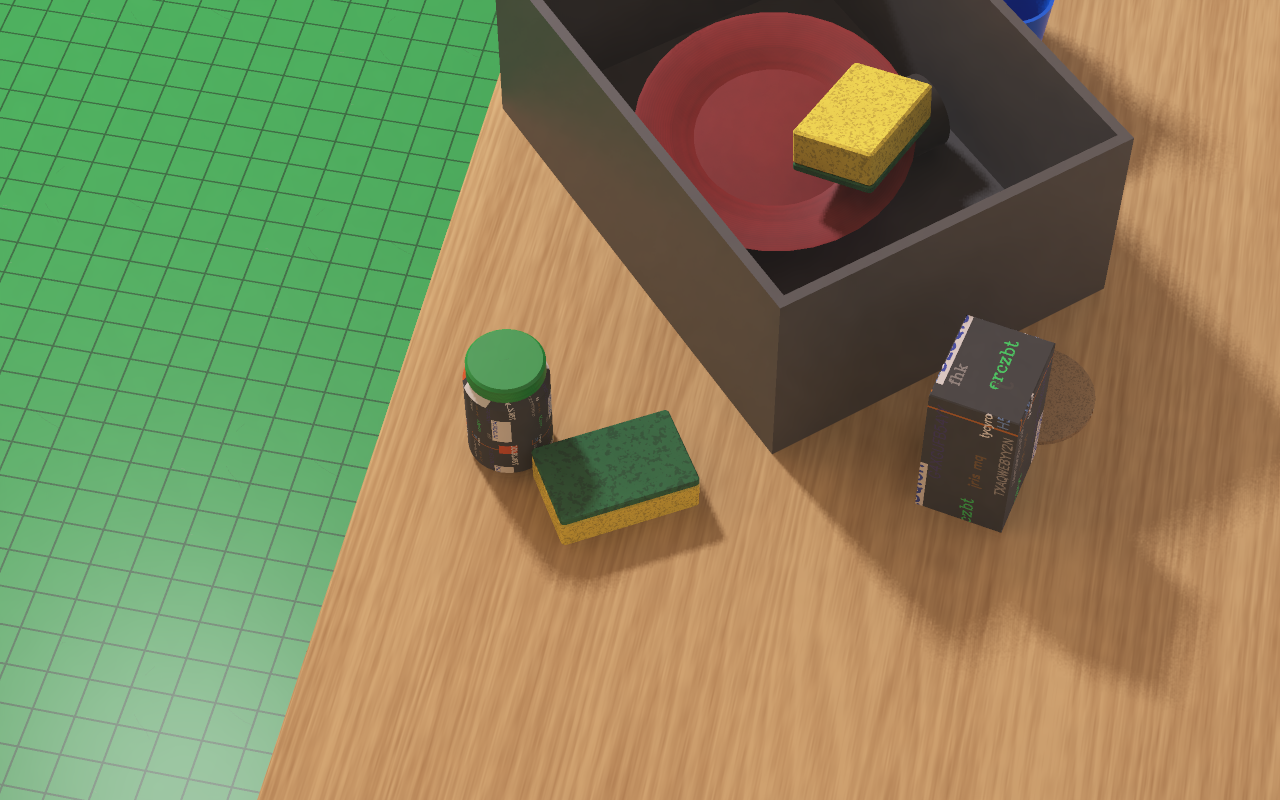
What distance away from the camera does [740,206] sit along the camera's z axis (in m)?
2.129

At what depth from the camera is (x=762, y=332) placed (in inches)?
77.89

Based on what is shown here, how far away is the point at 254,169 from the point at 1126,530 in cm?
161.6

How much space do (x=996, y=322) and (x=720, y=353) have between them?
0.690 feet

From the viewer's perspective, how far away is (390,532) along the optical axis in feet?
6.648

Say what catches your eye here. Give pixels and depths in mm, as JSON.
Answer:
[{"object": "sponge", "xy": [862, 127], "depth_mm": 2082}]

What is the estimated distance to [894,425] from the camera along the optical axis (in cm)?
208.1

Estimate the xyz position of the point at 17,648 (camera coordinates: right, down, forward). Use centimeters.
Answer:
(-65.3, 26.1, 297.5)

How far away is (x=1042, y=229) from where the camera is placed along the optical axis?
2044 millimetres

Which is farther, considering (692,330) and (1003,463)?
(692,330)

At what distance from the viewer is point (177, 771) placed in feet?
9.469

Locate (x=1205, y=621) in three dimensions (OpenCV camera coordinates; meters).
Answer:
(0.395, 0.155, 1.978)

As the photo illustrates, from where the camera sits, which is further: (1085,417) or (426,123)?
(426,123)

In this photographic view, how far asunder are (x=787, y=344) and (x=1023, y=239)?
0.203 meters

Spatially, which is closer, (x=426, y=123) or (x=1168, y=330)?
(x=1168, y=330)

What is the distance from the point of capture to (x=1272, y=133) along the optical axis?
2252 millimetres

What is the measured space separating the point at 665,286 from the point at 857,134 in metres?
0.182

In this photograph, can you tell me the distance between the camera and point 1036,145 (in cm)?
213.7
